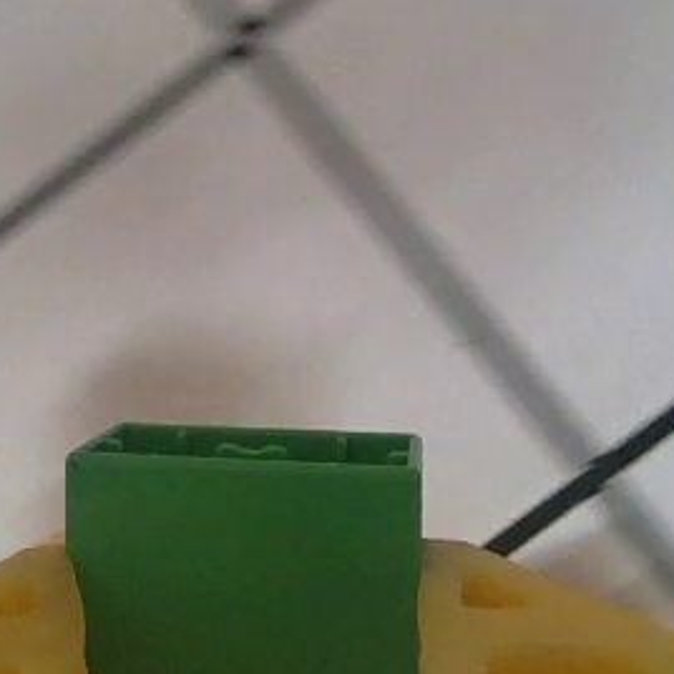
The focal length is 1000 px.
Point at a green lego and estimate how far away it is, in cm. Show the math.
Position in the image: (245, 562)
Endpoints: (86, 632), (416, 632)
Span in pixels = 416 - 86 = 330 px
Physical span: about 2.5 cm
Depth = focal length * physical span / span in pixels = 1000 * 2.5 / 330 = 7.6 cm
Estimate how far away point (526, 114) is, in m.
0.177
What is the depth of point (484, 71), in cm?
18.0
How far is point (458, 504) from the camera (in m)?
0.167
